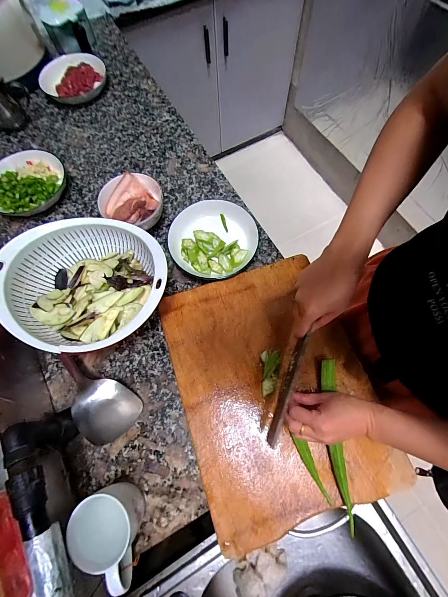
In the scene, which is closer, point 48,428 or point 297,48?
point 48,428

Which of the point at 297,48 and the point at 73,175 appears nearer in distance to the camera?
the point at 73,175

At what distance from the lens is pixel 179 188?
1.978 ft

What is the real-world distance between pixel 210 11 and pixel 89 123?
2.354 feet

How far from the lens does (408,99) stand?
0.292m

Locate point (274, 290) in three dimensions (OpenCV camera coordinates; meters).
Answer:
(0.091, -0.014, 0.487)

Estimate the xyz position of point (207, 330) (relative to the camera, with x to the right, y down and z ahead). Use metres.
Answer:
(-0.029, 0.056, 0.471)

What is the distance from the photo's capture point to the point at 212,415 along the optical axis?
0.427 metres

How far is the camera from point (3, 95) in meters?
0.620

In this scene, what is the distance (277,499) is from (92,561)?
24.3 cm

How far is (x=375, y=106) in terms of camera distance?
106.2 centimetres

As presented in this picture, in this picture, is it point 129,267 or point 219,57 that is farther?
point 219,57

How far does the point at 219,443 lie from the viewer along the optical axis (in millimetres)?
413

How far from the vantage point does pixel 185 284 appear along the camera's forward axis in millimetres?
525

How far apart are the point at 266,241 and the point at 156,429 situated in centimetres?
39.8

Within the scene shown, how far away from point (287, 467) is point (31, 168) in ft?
2.533

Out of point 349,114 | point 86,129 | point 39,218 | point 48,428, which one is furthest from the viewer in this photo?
point 349,114

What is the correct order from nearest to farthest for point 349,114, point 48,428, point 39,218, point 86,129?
point 48,428 < point 39,218 < point 86,129 < point 349,114

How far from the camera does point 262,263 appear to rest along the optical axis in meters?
0.532

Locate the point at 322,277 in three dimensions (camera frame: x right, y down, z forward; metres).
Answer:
(0.119, -0.026, 0.329)

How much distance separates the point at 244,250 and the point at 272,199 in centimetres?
105.6

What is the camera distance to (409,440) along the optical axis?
32.8 cm

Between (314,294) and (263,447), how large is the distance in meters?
0.247
